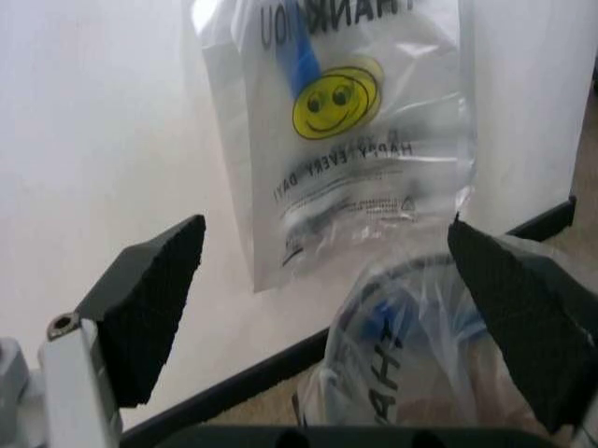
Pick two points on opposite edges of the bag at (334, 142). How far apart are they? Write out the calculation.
Real size: about 32.0 cm
Endpoints: (223, 145), (475, 139)
Size in the image = sqrt((475 - 223)^2 + (145 - 139)^2) = 252 px
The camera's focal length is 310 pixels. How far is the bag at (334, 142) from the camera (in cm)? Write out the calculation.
Distance from the camera = focal length * real size / size in the image = 310 * 32.0 / 252 = 39.4 cm
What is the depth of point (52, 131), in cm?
35.4
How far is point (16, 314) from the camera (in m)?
0.411
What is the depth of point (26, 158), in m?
0.357
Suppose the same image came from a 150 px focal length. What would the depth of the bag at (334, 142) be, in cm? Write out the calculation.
Distance from the camera = focal length * real size / size in the image = 150 * 32.0 / 252 = 19.0 cm
